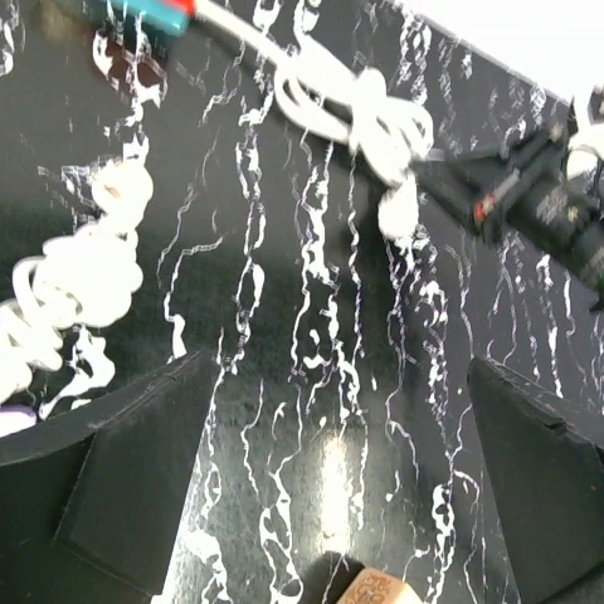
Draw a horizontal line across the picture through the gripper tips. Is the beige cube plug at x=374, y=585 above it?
no
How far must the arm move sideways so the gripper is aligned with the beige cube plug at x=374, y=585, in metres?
0.022 metres right
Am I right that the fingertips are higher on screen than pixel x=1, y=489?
yes
